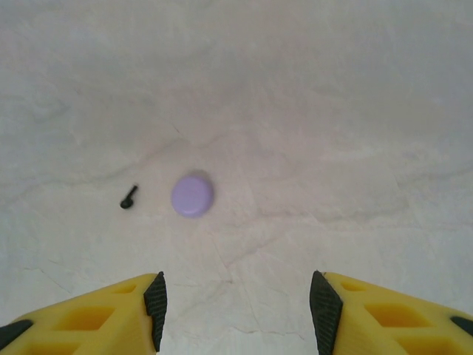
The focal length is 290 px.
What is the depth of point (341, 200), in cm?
31.3
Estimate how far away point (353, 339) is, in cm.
6.1
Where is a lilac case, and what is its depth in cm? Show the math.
Location: (193, 196)
Edges: (171, 196), (213, 196)
Size in the image = 213 - 171 = 42 px
Physical size ≈ 4.9 cm
Distance = focal length × physical size / size in the image = 290 × 4.9 / 42 = 33.8 cm
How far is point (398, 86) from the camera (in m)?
0.329
